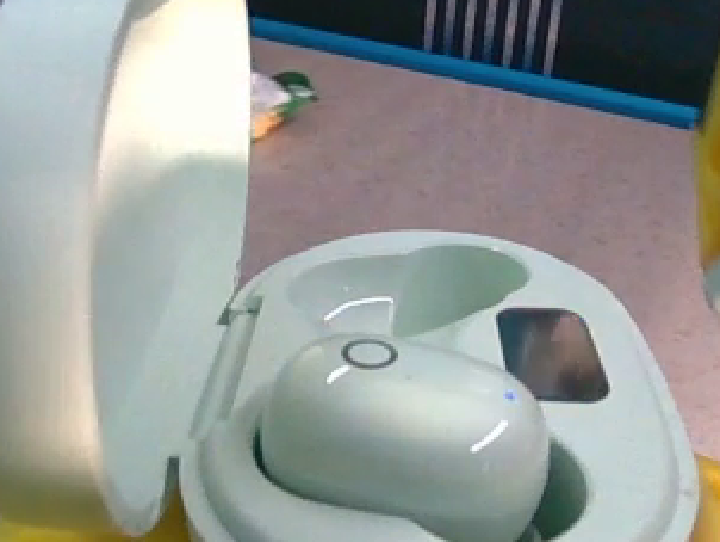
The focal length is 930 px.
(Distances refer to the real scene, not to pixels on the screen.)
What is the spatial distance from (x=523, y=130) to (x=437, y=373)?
1.946 feet

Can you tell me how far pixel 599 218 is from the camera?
53.0 cm

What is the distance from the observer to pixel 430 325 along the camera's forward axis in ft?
0.329

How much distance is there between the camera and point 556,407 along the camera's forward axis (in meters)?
0.074

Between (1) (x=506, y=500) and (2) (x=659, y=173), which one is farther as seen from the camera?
(2) (x=659, y=173)

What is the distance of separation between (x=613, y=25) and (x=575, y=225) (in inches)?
10.86

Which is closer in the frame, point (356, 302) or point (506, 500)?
point (506, 500)

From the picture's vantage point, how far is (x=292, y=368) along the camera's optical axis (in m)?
0.068

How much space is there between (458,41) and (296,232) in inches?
14.17

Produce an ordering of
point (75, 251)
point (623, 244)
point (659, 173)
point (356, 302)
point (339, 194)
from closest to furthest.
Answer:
point (75, 251) → point (356, 302) → point (623, 244) → point (339, 194) → point (659, 173)

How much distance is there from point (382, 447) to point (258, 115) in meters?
0.547

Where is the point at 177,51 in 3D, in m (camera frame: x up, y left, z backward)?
(0.020, 0.016, -0.082)

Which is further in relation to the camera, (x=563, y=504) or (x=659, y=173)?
(x=659, y=173)

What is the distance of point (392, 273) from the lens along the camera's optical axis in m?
0.099

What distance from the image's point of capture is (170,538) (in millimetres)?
71

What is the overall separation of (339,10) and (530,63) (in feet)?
0.604

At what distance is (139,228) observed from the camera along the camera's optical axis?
0.264ft

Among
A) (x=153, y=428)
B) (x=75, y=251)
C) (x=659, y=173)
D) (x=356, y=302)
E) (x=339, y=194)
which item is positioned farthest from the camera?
(x=659, y=173)

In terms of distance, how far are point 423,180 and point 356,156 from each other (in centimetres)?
5.2

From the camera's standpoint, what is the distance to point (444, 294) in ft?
0.327

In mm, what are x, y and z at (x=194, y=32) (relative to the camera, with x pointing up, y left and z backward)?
(22, 15, -83)

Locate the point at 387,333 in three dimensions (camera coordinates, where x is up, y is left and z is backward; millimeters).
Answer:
(-6, -3, -99)

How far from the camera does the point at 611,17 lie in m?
0.720
